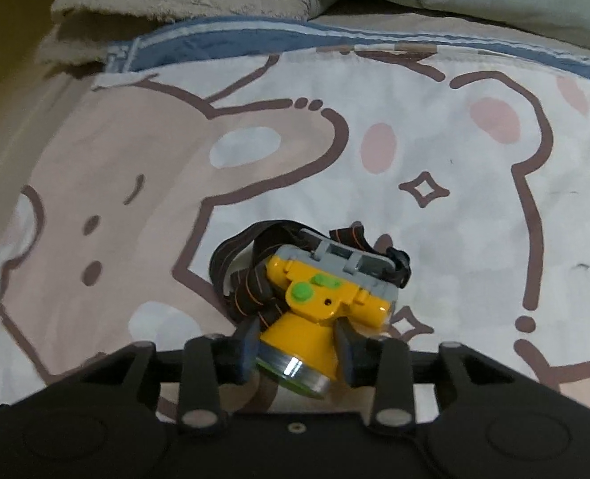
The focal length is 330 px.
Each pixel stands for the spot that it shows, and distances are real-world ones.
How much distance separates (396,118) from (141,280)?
241 mm

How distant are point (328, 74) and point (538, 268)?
0.245 metres

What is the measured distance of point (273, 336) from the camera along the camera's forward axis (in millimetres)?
124

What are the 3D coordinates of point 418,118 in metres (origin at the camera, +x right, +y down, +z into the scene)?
(0.101, -0.099, 0.244)

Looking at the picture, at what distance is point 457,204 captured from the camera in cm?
21.2

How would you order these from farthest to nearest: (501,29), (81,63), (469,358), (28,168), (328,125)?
(81,63) > (28,168) > (501,29) > (328,125) > (469,358)

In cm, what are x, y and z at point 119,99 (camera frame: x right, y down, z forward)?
(-21.2, -16.8, 33.1)

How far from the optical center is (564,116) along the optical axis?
0.664ft

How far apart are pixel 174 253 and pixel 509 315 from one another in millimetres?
239

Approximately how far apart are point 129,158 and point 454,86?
0.311 meters

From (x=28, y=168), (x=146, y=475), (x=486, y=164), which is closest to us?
(x=146, y=475)

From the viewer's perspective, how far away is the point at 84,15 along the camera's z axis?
372mm

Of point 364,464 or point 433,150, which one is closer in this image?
point 364,464

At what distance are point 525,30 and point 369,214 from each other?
16.09 inches

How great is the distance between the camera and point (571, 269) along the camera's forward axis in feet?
0.549

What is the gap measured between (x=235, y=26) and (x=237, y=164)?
20.2 centimetres

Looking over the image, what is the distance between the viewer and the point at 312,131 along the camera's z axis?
267 millimetres

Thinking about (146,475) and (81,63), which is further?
(81,63)

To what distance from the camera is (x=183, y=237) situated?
0.247m

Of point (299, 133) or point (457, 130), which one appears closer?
point (457, 130)

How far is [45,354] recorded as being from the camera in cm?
20.6

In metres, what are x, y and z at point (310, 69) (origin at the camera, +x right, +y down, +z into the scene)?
(0.015, -0.166, 0.293)

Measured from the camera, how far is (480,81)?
23.2 cm
